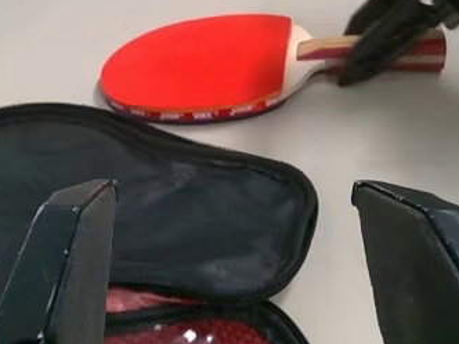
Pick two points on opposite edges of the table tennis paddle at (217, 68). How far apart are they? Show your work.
Actual size ≈ 17.7 cm
Edge pixels: (102, 82), (347, 53)
Apparent size = √((347 − 102)² + (82 − 53)²) = 247 px
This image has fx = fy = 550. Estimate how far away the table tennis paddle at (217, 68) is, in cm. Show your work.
Distance from the camera = focal length × actual size / apparent size = 550 × 17.7 / 247 = 39.4 cm
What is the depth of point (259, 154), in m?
0.331
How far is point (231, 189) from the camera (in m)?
0.292
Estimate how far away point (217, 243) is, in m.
0.261
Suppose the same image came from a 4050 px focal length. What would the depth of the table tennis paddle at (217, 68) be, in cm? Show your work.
Distance from the camera = focal length × actual size / apparent size = 4050 × 17.7 / 247 = 290.2 cm
